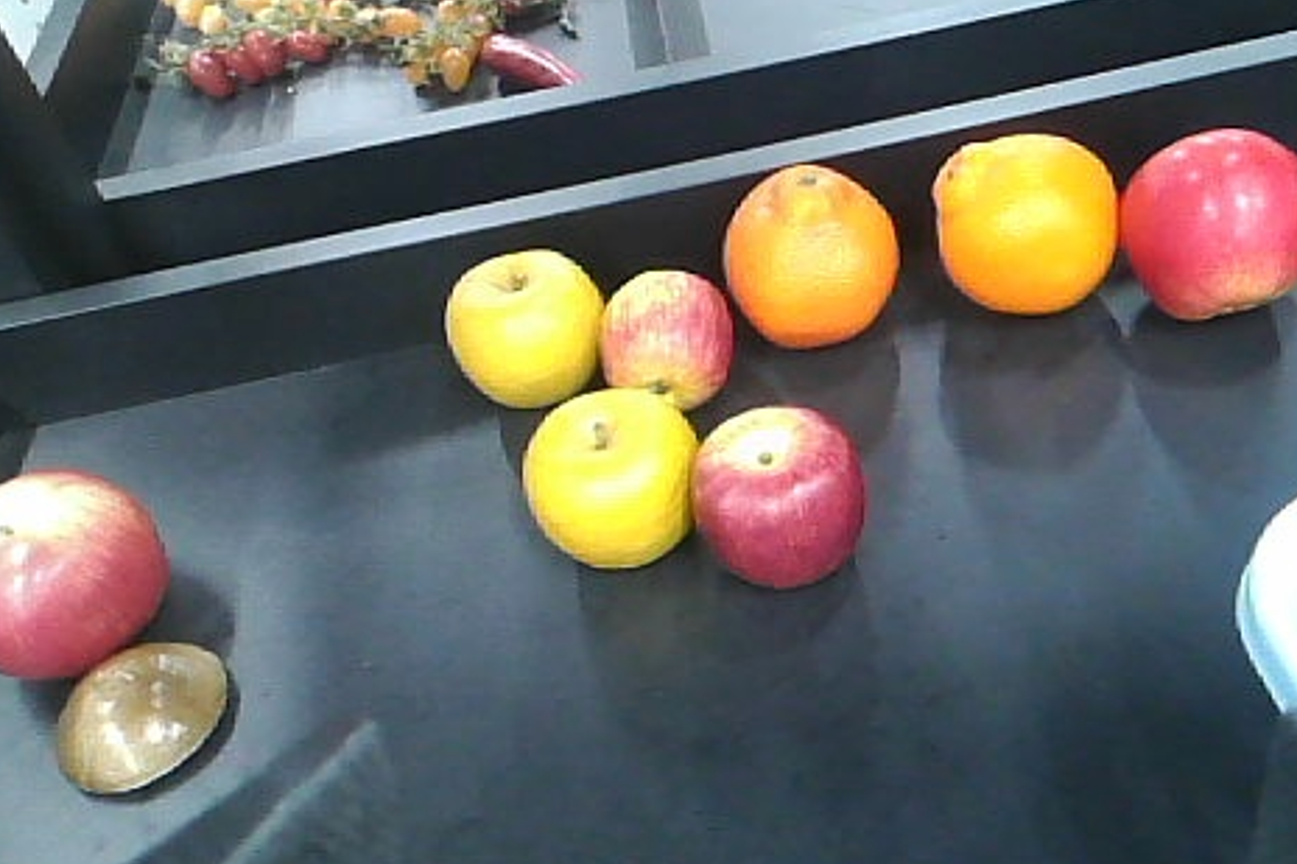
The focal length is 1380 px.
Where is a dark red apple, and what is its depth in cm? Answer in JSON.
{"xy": [1220, 211], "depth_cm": 65.2}
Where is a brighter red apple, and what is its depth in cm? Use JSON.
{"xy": [65, 549], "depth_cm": 59.7}
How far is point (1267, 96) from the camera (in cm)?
76.3
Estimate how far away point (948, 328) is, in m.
0.73
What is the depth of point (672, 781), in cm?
56.1
